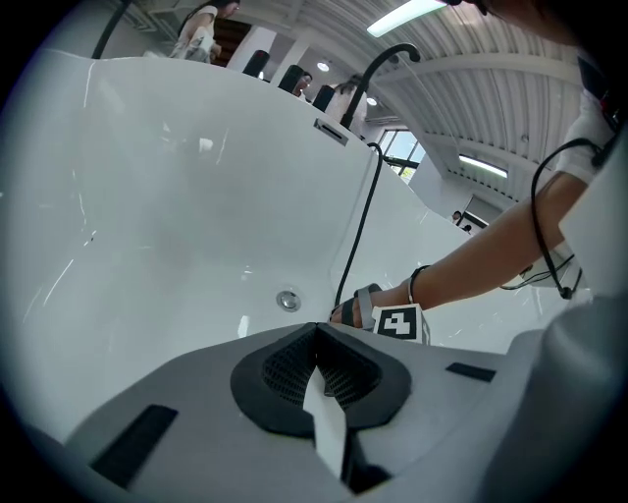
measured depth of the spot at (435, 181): 411.2cm
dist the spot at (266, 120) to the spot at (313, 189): 21.1cm
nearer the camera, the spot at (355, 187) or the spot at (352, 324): the spot at (352, 324)
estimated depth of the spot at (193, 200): 28.9cm
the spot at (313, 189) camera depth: 39.4cm
